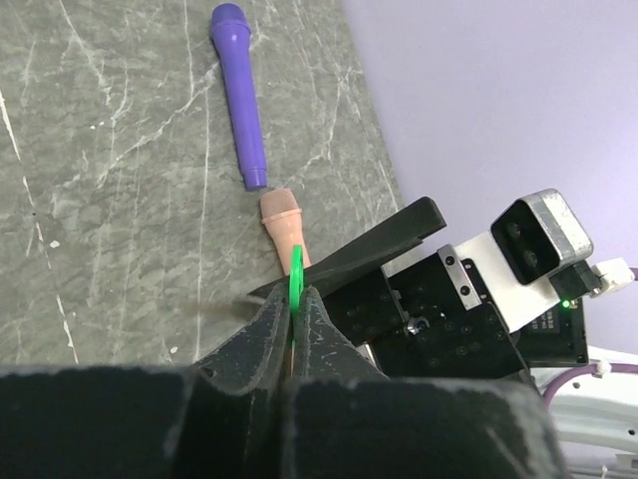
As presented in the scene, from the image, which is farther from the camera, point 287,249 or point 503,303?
point 287,249

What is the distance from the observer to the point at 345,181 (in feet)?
2.242

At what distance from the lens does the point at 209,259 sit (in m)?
0.468

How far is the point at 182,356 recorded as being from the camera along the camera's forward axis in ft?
1.375

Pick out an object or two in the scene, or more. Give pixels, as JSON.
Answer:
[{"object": "green plastic tag", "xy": [294, 267]}]

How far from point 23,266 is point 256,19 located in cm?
46.7

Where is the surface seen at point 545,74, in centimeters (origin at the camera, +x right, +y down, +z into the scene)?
(34.6, -25.1, 65.4)

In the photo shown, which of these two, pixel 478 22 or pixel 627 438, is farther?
pixel 478 22

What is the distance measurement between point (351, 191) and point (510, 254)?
0.454 meters

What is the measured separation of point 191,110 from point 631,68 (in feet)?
1.936

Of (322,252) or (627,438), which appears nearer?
(627,438)

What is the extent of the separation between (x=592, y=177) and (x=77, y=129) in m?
0.676

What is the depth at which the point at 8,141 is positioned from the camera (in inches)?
13.93

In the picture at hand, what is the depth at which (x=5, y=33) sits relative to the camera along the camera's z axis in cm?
37.2

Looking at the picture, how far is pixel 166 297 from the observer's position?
421 mm

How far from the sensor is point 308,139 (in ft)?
2.108

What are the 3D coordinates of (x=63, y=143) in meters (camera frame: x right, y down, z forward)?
(-0.231, -0.087, 0.385)

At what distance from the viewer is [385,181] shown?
2.528 feet
